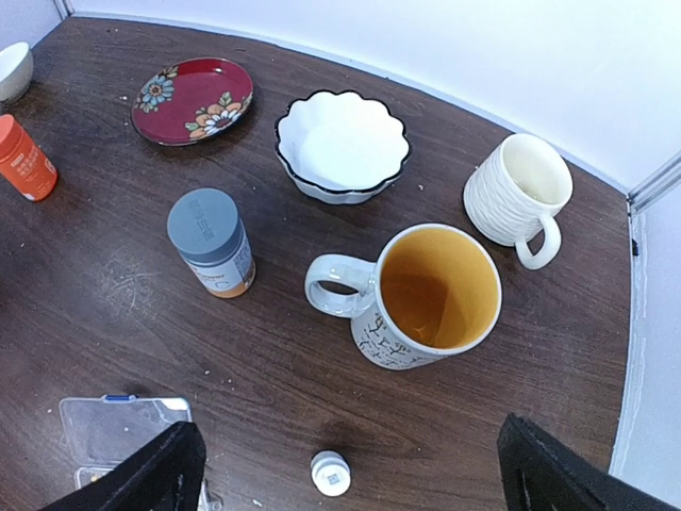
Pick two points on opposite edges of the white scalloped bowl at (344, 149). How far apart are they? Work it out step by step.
True size: about 13.5 cm
Edge pixels: (277, 147), (409, 147)
Size in pixels = 409 - 277 = 132 px
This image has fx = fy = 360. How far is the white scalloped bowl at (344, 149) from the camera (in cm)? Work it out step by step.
Distance = focal length * true size / size in pixels = 360 * 13.5 / 132 = 36.8 cm
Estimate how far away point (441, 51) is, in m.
0.427
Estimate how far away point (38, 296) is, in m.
0.289
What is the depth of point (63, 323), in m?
0.285
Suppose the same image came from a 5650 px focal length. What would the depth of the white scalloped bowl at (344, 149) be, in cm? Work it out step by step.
Distance = focal length * true size / size in pixels = 5650 * 13.5 / 132 = 577.8 cm
